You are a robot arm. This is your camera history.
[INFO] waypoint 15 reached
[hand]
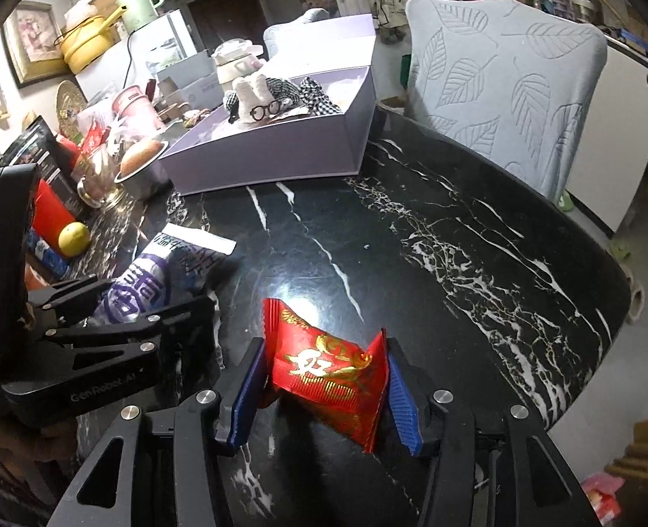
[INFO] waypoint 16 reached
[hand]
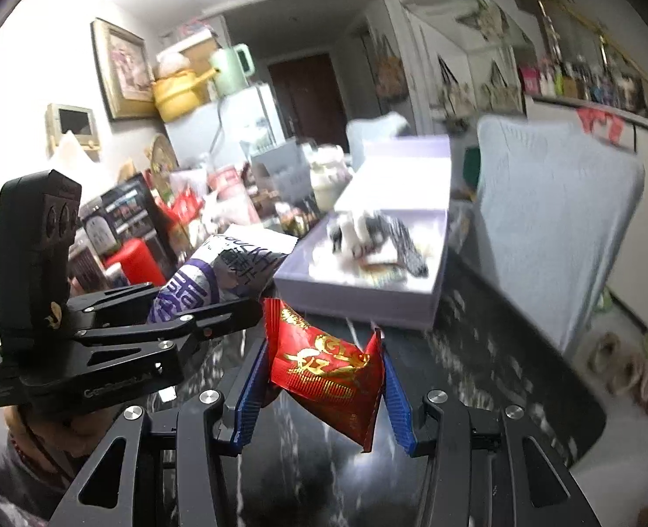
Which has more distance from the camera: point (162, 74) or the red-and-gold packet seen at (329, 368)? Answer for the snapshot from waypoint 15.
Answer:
Point (162, 74) is deeper.
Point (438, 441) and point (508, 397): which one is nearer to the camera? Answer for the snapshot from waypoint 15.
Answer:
Going with point (438, 441).
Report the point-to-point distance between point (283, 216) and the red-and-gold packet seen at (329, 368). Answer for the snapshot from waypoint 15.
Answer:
The distance is about 0.145m.
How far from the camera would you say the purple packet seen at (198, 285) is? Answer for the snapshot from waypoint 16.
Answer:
Roughly 0.139m.
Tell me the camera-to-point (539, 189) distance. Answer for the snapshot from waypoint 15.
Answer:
Somewhere near 0.326m.
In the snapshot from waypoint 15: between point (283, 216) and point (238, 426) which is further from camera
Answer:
Probably point (283, 216).
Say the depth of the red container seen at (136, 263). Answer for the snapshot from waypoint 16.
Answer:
It's about 0.407m away.
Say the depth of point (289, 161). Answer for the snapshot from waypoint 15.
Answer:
I'd say 0.230m.
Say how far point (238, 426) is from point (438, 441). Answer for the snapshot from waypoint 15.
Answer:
My estimate is 0.059m.
